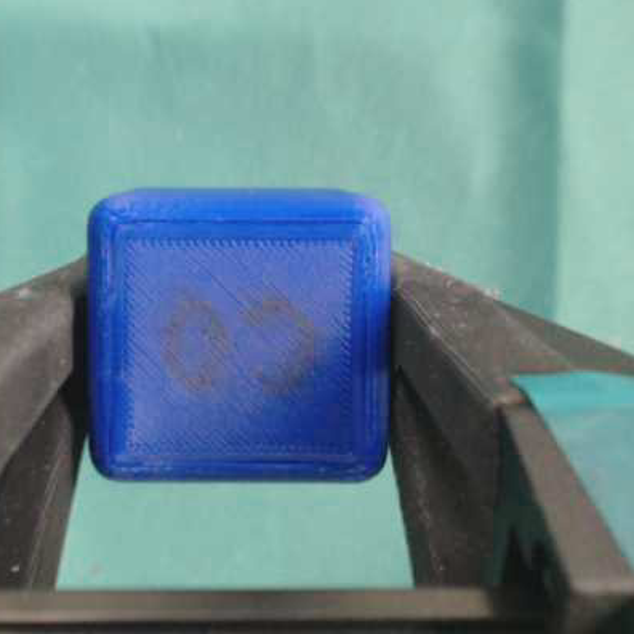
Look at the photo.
Input: Planning a pinch grasp: is the blue block at (239, 338) narrower than the 2 centimetres finger gap?
Output: Nope
